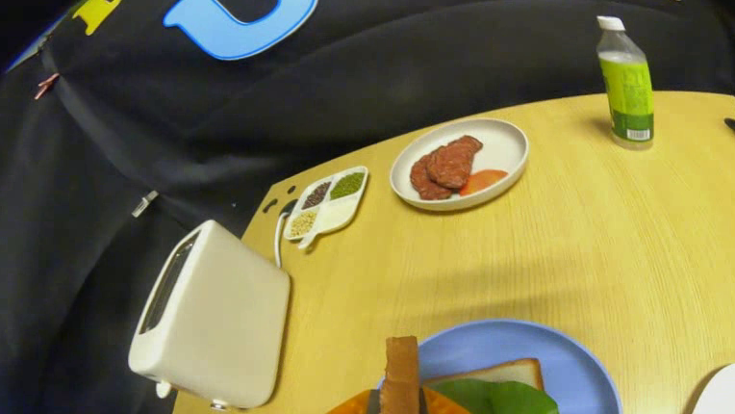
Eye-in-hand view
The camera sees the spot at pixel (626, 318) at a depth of 18.1 centimeters.
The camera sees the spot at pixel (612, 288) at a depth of 20.9 centimeters.
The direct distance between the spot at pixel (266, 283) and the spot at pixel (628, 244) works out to 42.8 centimeters.
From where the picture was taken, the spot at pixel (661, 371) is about 12.8 centimeters away.
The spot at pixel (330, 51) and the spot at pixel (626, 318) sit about 66.9 centimeters from each other.
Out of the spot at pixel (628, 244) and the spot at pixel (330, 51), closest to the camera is the spot at pixel (628, 244).
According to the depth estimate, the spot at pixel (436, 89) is 59.2 centimeters from the camera.
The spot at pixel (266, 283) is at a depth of 38.9 centimeters.
